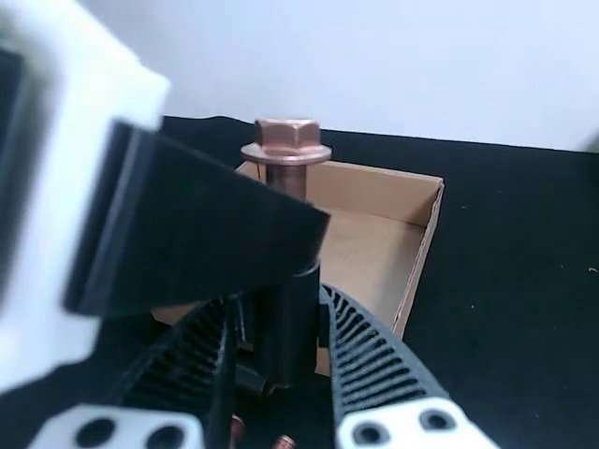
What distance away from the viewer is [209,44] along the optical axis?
0.459 metres

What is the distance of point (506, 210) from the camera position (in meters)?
0.343

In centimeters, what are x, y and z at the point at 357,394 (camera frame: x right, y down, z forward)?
(1.3, 3.6, 8.7)

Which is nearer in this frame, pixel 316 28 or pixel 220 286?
pixel 220 286

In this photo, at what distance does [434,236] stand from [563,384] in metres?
0.137

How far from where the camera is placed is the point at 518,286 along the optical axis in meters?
0.278

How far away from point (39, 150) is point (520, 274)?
0.301m

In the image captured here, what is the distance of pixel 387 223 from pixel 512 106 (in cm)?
17.2

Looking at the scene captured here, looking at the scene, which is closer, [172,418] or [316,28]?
[172,418]

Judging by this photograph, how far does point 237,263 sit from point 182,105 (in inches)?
18.90

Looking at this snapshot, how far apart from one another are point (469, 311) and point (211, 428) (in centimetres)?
22.6

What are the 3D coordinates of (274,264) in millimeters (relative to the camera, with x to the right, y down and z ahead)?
(-5, 11, 97)

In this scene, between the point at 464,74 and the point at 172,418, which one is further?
the point at 464,74

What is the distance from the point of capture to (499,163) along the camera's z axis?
403mm

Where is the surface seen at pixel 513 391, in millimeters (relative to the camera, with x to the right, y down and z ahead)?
(114, 91, 223)

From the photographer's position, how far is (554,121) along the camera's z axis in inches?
15.36

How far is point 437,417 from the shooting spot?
8.0 cm

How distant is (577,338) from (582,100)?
0.233 metres

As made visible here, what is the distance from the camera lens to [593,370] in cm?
22.5

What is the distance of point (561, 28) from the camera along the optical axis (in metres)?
0.347

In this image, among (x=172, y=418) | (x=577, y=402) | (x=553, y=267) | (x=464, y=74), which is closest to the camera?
(x=172, y=418)

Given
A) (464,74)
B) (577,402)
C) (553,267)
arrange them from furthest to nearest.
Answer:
(464,74), (553,267), (577,402)

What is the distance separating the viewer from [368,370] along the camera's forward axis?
9.3cm
